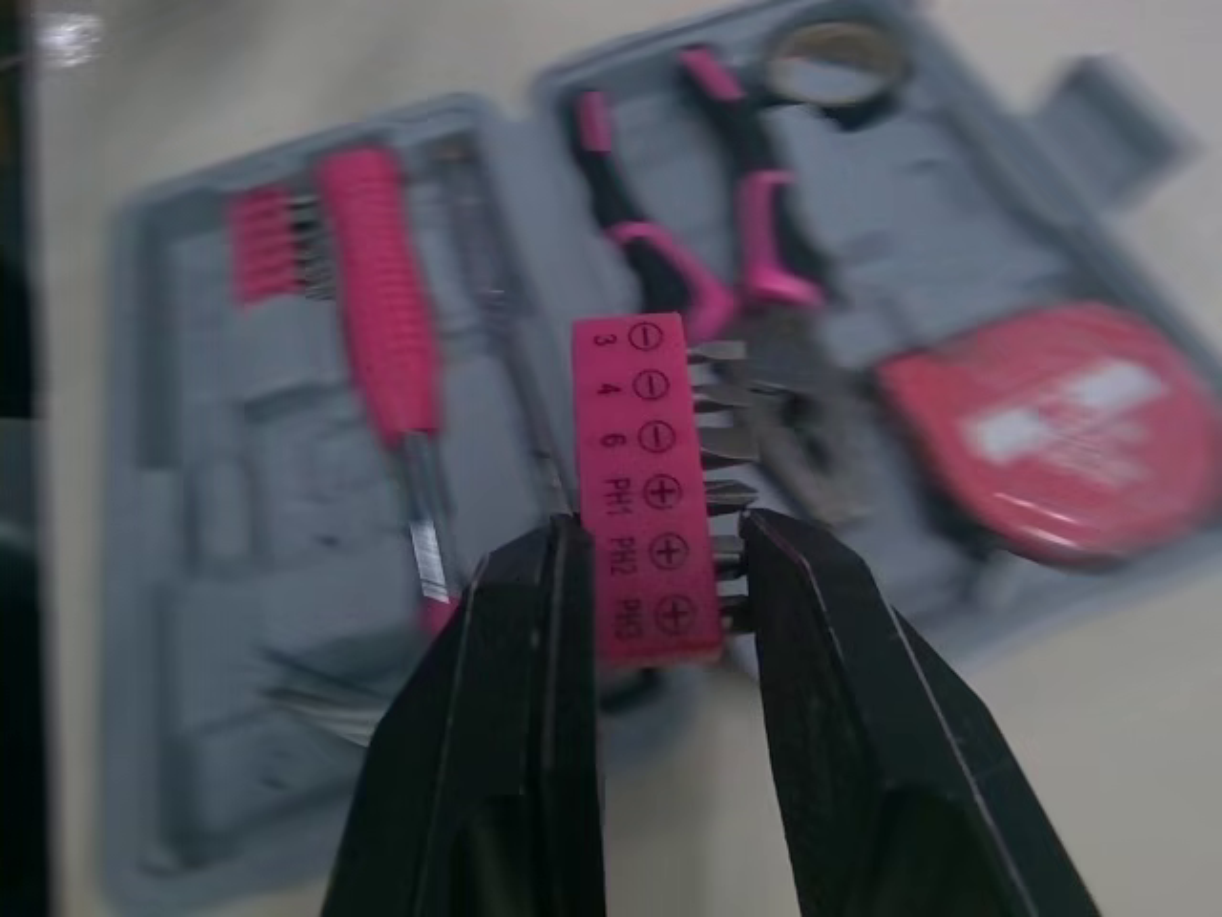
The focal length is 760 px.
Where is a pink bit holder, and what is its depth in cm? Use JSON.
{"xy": [640, 480], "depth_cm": 9.9}
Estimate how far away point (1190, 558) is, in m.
0.148
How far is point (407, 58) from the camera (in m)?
0.270
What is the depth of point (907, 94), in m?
0.217
